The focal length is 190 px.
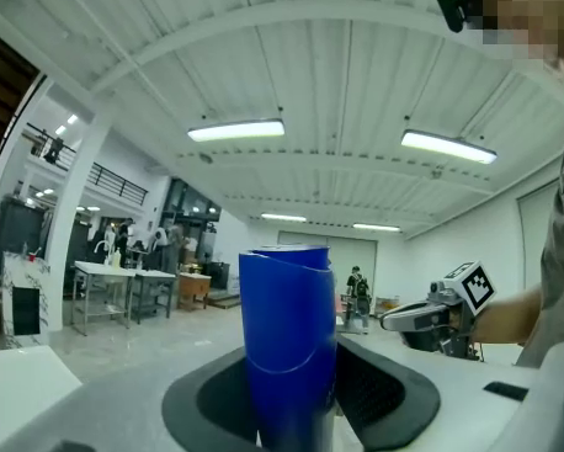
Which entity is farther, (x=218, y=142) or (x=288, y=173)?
(x=288, y=173)

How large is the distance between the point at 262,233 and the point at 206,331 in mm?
3632

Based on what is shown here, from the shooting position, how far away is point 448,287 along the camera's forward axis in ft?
0.788

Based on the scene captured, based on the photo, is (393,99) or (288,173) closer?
(393,99)

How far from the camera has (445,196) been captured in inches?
116.66

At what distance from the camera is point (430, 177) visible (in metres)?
2.000

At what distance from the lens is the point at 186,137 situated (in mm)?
2666

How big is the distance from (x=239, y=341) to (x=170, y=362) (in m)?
1.132

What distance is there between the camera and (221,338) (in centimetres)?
246.8

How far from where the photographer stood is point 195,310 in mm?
3574

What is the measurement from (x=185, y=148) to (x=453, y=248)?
19.318 feet

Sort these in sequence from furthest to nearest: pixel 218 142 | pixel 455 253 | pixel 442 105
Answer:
pixel 455 253, pixel 218 142, pixel 442 105

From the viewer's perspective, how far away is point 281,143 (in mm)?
2618

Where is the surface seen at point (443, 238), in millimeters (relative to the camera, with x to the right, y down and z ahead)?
(3997, 227, 3694)

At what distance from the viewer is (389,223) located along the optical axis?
456.3cm

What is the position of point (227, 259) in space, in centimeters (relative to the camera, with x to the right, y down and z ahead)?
(-178.6, 106.3, 587.9)

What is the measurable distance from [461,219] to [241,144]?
478.5 cm

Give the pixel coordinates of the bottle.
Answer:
(287, 359)
